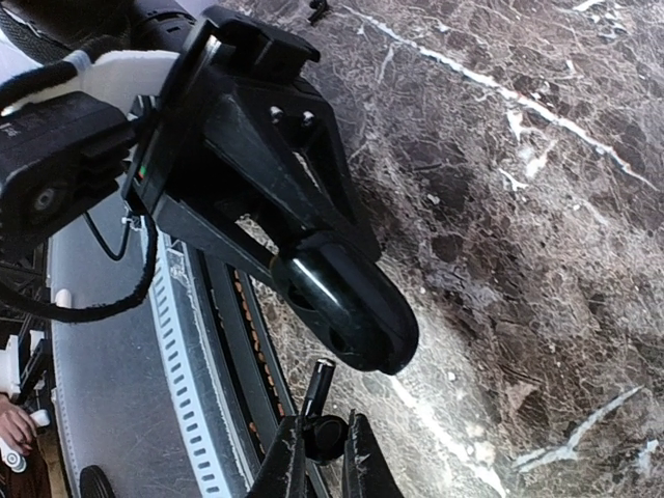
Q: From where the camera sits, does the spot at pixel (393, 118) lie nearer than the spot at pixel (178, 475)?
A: yes
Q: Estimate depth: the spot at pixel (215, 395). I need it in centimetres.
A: 24.8
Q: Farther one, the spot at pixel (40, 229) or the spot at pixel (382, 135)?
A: spot at pixel (382, 135)
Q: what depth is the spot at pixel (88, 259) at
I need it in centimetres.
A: 44.5
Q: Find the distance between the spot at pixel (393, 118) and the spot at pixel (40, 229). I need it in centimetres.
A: 20.3
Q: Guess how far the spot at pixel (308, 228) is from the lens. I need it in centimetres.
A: 11.7
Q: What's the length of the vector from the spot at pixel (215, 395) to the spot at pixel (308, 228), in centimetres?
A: 19.2
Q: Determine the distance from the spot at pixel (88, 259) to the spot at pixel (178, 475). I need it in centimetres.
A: 34.2
